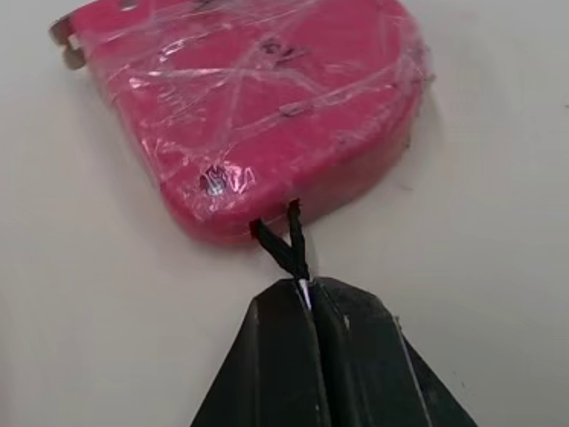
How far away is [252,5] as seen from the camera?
113 millimetres

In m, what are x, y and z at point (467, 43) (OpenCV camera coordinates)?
(0.038, -0.035, 0.129)

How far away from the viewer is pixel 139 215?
11.1 cm

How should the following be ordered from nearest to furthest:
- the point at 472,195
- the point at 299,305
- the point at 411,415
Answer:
the point at 411,415, the point at 299,305, the point at 472,195

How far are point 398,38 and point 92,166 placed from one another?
0.204ft

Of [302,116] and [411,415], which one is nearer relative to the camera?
[411,415]

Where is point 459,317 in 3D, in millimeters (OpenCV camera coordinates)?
(29, 17, 98)

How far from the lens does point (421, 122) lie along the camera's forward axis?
119 millimetres

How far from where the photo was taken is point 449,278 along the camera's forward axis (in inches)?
4.02

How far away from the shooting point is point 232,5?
0.113m

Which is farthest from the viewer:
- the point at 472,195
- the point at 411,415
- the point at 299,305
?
the point at 472,195

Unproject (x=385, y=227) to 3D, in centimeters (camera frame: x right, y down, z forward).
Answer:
(1.8, 0.3, 10.8)

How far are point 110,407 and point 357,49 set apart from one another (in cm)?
7.3

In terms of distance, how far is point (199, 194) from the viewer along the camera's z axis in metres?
0.096

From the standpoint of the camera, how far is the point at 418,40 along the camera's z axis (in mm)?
108

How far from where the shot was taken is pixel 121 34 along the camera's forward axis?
0.370 ft

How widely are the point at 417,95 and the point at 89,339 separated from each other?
0.069m

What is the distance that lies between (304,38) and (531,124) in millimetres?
47

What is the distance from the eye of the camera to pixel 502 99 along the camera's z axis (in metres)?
0.121

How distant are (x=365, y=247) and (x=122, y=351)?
0.148 ft

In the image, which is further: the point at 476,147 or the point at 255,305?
the point at 476,147

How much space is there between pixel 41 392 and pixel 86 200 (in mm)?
37

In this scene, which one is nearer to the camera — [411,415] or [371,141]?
[411,415]
